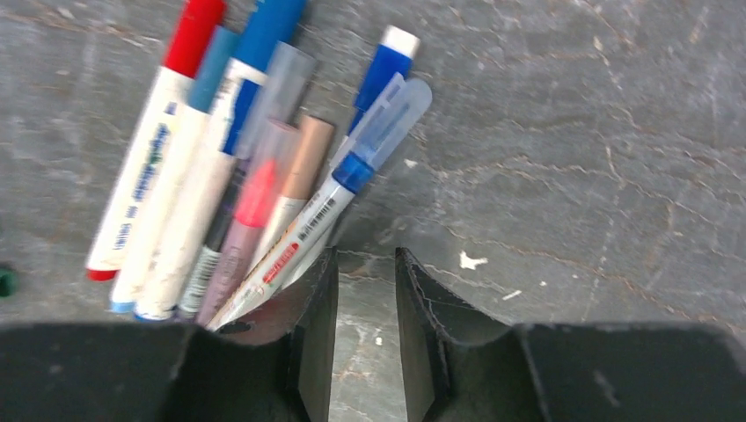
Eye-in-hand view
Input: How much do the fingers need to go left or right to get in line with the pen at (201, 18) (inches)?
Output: left: 2.3 in
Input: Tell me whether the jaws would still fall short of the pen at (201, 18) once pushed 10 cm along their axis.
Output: no
